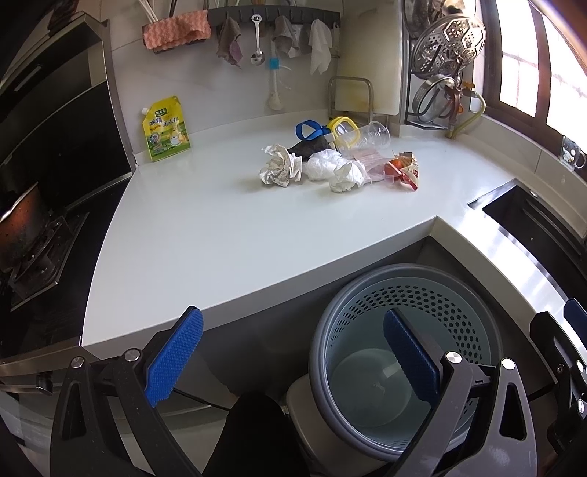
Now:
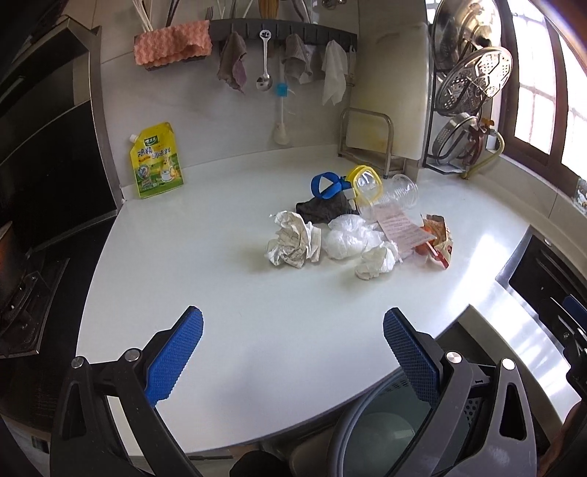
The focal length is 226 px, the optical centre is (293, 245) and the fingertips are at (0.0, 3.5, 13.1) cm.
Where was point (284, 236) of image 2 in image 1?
[273, 164]
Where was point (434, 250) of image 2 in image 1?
[400, 171]
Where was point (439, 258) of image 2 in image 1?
[406, 180]
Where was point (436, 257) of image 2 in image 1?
[404, 179]
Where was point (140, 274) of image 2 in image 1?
[154, 208]
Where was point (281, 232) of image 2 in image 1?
[271, 161]
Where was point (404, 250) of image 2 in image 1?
[374, 173]
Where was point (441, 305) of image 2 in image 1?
[407, 212]
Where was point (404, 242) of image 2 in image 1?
[376, 170]
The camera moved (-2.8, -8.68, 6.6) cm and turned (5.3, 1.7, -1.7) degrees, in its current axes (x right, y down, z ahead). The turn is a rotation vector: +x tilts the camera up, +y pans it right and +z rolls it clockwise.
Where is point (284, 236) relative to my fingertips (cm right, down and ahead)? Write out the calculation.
In image 1: (273, 164)
Lens distortion: too large to triangulate
Depth ≈ 27.3 cm
Right of the camera = (x - centre x) × depth / focal length = (284 - 293) × 27.3 / 226 = -1.1 cm
Down from the camera = (y - centre y) × depth / focal length = (236 - 245) × 27.3 / 226 = -1.1 cm
From the fingertips = (right, down, depth) - fingertips = (-1.1, -1.1, 27.3) - (0.0, 3.5, 13.1) = (-1.1, -4.6, 14.2) cm
Between the fingers? no
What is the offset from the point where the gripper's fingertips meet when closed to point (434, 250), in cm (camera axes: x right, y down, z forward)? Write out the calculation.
In image 1: (400, 171)
Lens distortion: too large to triangulate
Depth ≈ 26.6 cm
Right of the camera ≈ 19.3 cm
Down from the camera ≈ 0.6 cm
From the fingertips = (right, down, depth) - fingertips = (19.3, 0.6, 26.6) - (0.0, 3.5, 13.1) = (19.3, -2.9, 13.5) cm
Between the fingers? no
